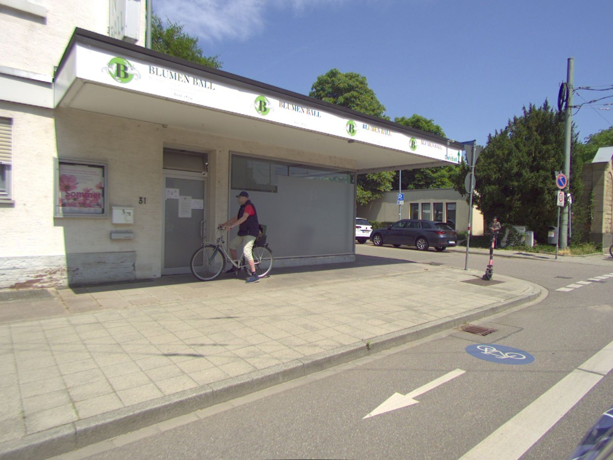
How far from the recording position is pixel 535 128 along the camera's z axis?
1864 centimetres

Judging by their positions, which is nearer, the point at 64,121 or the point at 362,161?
the point at 64,121

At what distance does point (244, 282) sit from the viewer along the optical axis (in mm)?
7688

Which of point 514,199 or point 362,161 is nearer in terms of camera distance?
point 362,161

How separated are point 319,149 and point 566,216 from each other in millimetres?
14171

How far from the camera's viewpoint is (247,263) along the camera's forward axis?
8.01 m

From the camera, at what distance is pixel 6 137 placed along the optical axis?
20.5ft

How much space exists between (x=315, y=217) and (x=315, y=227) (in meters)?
0.29

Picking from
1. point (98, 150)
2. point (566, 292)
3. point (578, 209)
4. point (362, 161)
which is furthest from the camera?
point (578, 209)

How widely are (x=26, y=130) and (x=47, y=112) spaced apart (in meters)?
0.45

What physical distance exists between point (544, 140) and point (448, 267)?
11988 mm

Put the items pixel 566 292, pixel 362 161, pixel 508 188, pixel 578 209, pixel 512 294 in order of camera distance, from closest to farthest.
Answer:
1. pixel 512 294
2. pixel 566 292
3. pixel 362 161
4. pixel 578 209
5. pixel 508 188

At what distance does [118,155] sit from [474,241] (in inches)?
712

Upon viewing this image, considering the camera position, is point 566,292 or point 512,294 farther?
point 566,292

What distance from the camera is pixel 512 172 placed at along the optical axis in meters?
18.0

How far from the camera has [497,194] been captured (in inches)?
724

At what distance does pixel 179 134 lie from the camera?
8.03m

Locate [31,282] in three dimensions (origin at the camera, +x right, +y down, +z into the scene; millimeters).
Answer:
(-4631, 854, 6479)

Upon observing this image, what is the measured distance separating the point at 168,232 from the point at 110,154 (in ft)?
6.29

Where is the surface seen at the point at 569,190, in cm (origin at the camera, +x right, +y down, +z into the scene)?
(1211, -174, 1734)

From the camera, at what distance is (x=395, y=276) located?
934 cm

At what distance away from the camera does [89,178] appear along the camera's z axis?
700 centimetres

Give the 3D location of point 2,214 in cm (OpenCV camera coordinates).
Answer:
(-494, -24, 623)
